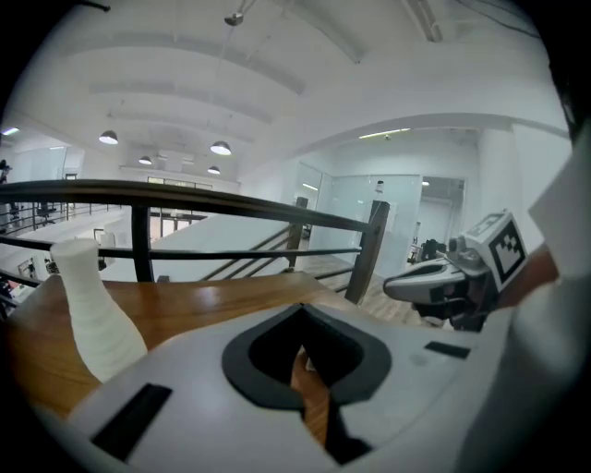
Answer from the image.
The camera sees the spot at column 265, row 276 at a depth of 0.56 m.
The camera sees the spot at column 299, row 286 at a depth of 0.53 m.
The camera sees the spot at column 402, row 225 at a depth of 2.64 m.
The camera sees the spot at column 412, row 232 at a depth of 2.46 m.
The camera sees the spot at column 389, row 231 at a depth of 2.88 m.
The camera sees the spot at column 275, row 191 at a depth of 3.36 m.
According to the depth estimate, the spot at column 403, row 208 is 2.61 m from the camera.
